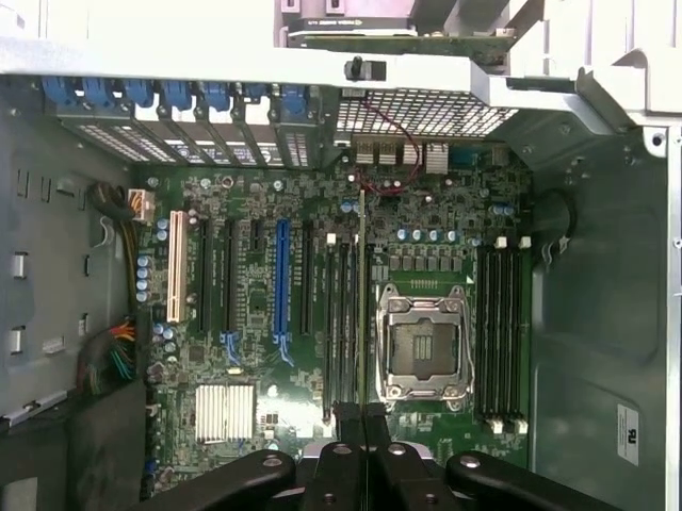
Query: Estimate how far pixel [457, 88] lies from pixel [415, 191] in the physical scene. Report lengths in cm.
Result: around 15.1 centimetres
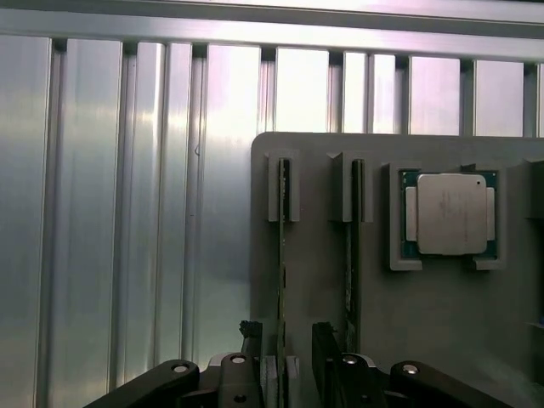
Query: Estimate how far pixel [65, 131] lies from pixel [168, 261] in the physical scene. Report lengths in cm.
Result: around 9.4 centimetres
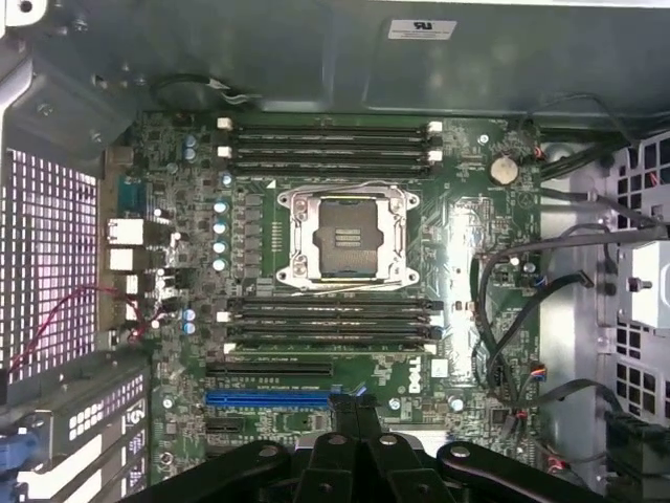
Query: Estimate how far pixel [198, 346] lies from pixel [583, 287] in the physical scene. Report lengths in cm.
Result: around 30.0 centimetres
